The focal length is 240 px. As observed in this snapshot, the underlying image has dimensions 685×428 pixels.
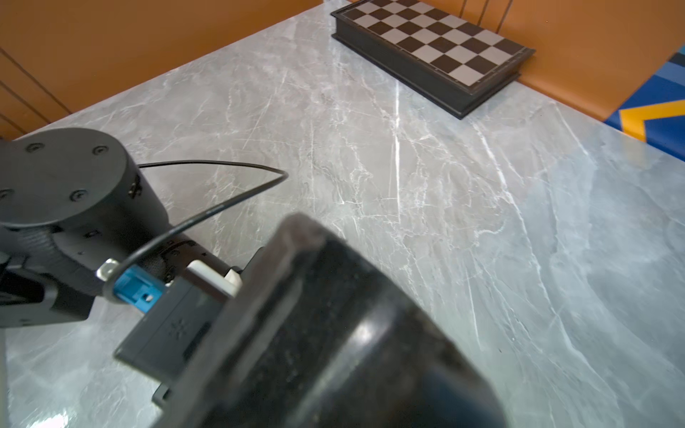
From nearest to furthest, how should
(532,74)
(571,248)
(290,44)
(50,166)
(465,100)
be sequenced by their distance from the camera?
(50,166), (571,248), (465,100), (532,74), (290,44)

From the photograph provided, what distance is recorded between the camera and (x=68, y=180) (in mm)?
115

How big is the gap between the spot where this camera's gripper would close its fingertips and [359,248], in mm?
170

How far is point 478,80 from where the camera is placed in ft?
1.10

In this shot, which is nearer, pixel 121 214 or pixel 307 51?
pixel 121 214

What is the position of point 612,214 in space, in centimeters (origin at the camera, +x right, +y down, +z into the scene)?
(31.0, 0.5, 26.9)

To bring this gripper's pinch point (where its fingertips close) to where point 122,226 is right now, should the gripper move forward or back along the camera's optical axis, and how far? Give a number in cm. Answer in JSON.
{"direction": "forward", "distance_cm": 3.3}

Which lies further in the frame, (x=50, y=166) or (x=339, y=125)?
(x=339, y=125)

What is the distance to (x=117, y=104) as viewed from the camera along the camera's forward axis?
41.2 cm

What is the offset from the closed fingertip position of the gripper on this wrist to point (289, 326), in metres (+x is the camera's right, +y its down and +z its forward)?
(-0.010, -0.028, -0.045)

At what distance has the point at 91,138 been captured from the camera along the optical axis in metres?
0.13

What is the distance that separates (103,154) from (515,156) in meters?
0.41

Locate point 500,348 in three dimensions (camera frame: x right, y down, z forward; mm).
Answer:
(145, 114, 210)

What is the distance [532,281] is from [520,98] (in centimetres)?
28.0

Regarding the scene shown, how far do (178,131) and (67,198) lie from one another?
0.30m

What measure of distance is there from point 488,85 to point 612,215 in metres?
0.21

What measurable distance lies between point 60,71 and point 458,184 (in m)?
0.65

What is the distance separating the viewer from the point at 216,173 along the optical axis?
325 mm

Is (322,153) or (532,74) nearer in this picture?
(322,153)

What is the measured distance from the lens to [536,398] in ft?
0.63

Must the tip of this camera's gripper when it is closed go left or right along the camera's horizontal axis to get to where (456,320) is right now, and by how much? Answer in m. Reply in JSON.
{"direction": "right", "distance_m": 0.112}

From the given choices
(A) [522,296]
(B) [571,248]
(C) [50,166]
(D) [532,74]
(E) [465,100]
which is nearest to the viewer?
(C) [50,166]

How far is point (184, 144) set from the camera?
1.165 feet

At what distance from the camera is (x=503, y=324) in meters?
0.22

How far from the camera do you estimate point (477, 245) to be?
0.26 meters

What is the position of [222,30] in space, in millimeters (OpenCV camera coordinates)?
(-241, -354, 511)

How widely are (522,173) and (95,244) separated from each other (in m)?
0.40
